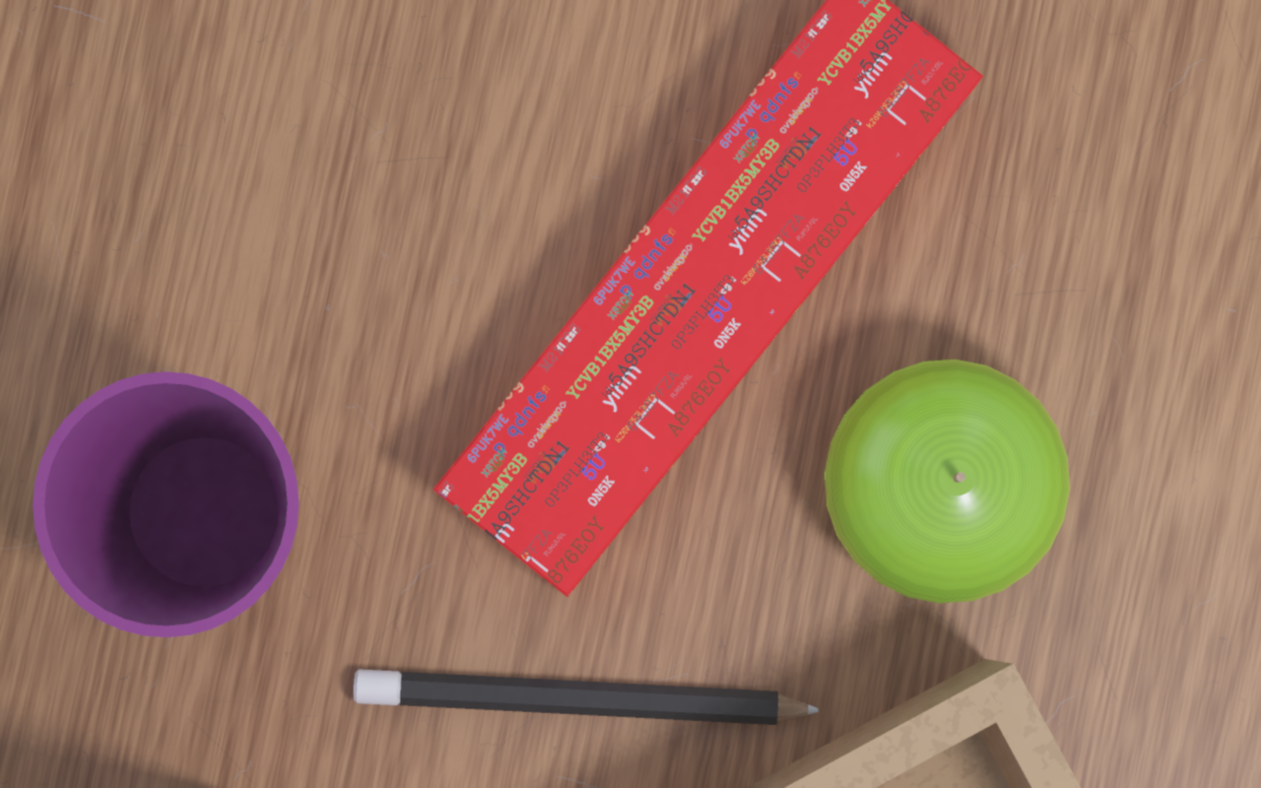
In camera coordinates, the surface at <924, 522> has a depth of 1028 mm.
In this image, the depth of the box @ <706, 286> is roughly 1057 mm.
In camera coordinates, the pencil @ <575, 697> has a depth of 1076 mm.
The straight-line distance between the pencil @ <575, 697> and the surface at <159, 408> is 148 mm.
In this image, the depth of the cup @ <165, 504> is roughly 1083 mm.
